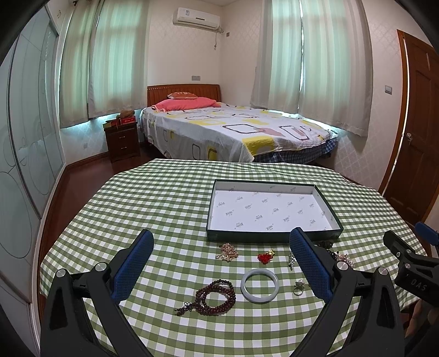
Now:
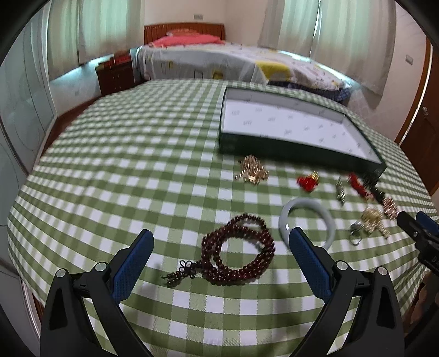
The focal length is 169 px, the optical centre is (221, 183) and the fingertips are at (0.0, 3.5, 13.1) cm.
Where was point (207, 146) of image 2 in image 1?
[200, 235]
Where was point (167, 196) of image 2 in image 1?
[175, 268]
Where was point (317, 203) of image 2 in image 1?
[269, 271]
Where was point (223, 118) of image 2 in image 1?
[211, 211]
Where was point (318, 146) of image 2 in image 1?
[278, 231]
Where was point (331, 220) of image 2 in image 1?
[277, 281]
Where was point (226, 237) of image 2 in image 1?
[209, 291]
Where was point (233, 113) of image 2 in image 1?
[219, 204]
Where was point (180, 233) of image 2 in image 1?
[184, 289]
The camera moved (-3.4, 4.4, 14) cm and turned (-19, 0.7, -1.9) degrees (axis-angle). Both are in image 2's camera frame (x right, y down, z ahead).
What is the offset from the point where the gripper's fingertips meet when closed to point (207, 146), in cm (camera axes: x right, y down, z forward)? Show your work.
Same point in image 1: (200, 235)
Lens distortion: too large to triangulate
Depth ≈ 24.2 cm
Right of the camera = (x − centre x) × depth ÷ focal length = (207 − 221) × 24.2 ÷ 169 = -2.0 cm
Down from the camera = (y − centre y) × depth ÷ focal length = (146 − 183) × 24.2 ÷ 169 = -5.3 cm
From the fingertips = (right, down, depth) − fingertips = (-2.0, -5.3, 24.2) − (0.0, 3.5, 13.1) = (-2.0, -8.8, 11.1) cm
Between the fingers? no
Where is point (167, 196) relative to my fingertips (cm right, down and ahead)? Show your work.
Same point in image 1: (175, 268)
Lens distortion: too large to triangulate
Depth ≈ 18.1 cm
Right of the camera ≈ -6.1 cm
Down from the camera ≈ 1.4 cm
From the fingertips = (right, down, depth) − fingertips = (-6.1, 1.4, 18.1) − (0.0, 3.5, 13.1) = (-6.1, -2.1, 5.0) cm
Between the fingers? no
